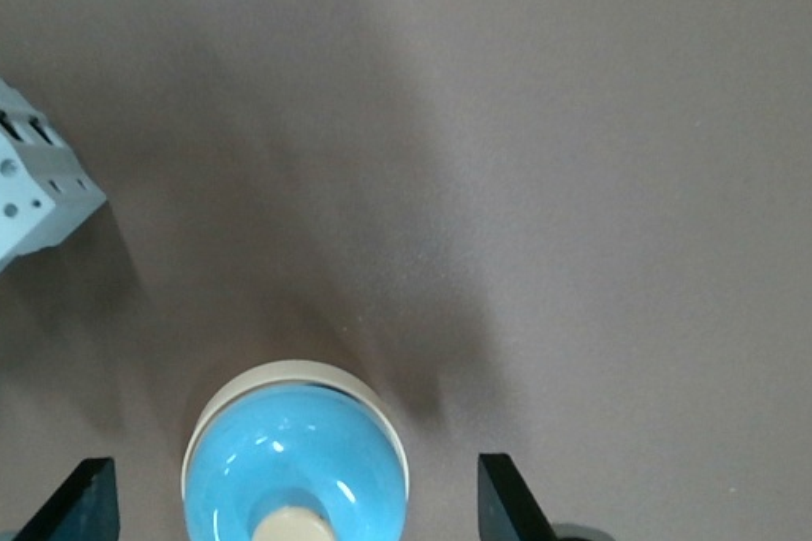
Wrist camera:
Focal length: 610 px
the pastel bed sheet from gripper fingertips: pastel bed sheet not found
finger-to-blue bell gap: 1.9 cm
